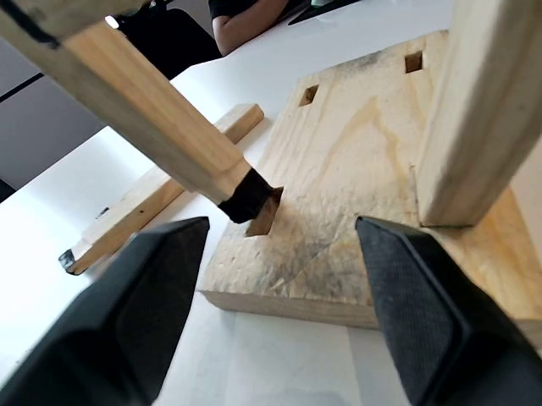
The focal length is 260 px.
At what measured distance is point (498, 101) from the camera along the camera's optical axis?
0.061 metres

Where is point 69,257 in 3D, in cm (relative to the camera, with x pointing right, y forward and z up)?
(-17.8, 22.2, -3.6)

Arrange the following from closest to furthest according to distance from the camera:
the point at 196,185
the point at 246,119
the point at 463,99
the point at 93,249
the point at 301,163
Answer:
the point at 463,99 → the point at 196,185 → the point at 301,163 → the point at 93,249 → the point at 246,119

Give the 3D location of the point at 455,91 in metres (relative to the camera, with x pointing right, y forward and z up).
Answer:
(0.050, 0.071, 0.034)

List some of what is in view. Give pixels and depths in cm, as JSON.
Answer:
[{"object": "flat seat board", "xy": [339, 187], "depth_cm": 13.4}]

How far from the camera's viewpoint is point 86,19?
2.92 inches

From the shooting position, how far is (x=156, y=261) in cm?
6.4

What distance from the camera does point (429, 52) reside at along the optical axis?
0.185 meters

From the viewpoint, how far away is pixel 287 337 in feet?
0.379

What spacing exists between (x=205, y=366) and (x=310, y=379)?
0.052 metres

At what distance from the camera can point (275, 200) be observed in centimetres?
15.1

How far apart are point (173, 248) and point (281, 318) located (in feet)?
0.239

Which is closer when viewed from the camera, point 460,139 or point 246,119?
point 460,139

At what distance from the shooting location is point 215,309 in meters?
0.143

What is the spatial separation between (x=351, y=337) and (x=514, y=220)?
2.90 inches

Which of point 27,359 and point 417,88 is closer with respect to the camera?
point 27,359

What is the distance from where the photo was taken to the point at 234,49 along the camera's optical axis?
741 millimetres

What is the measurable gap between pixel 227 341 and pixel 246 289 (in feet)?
0.108
